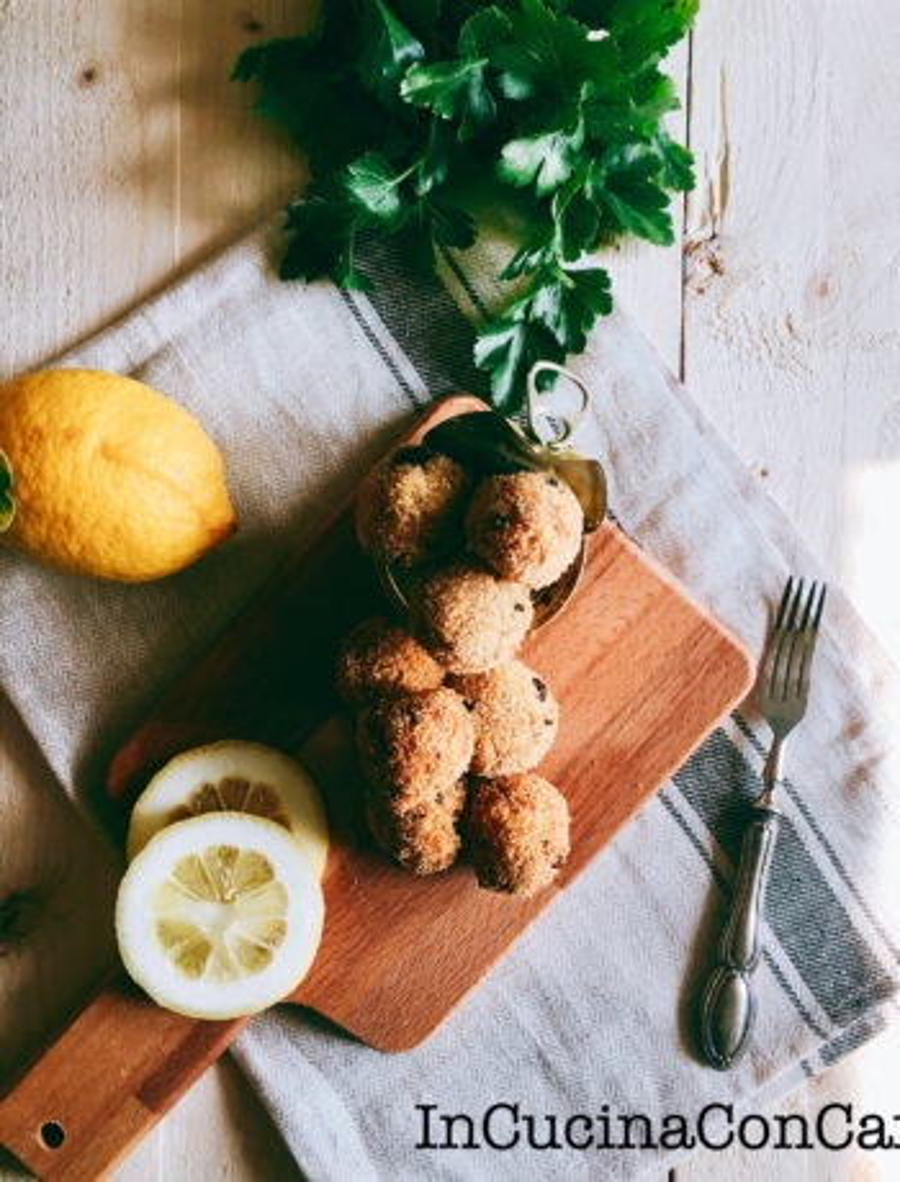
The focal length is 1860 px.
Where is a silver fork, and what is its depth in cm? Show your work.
Pixel: (762, 831)
Opposite edges: (721, 1067), (798, 579)
Size in the image = √((798 − 721)² + (1067 − 579)²) = 494 px
Physical size ≈ 19.1 cm
Distance = focal length × physical size ÷ size in the image = 1860 × 19.1 ÷ 494 = 71.9 cm
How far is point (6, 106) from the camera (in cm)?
71.7
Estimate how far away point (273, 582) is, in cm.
69.8
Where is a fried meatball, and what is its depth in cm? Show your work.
Pixel: (412, 507)
Opposite edges: (374, 556), (448, 458)
Size in the image = √((448 − 374)² + (556 − 458)²) = 123 px
Physical size ≈ 4.1 cm
Distance = focal length × physical size ÷ size in the image = 1860 × 4.1 ÷ 123 = 62.0 cm
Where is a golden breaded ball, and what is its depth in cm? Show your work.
Pixel: (507, 718)
Opposite edges: (500, 666), (518, 769)
Size in the image = √((518 − 500)² + (769 − 666)²) = 105 px
Physical size ≈ 3.6 cm
Distance = focal length × physical size ÷ size in the image = 1860 × 3.6 ÷ 105 = 63.8 cm
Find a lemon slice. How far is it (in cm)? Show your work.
Pixel: (219, 916)
Opposite edges: (137, 982), (299, 851)
Size in the image = √((299 − 137)² + (982 − 851)²) = 208 px
Physical size ≈ 7.3 cm
Distance = focal length × physical size ÷ size in the image = 1860 × 7.3 ÷ 208 = 65.3 cm
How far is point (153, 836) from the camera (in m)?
0.668
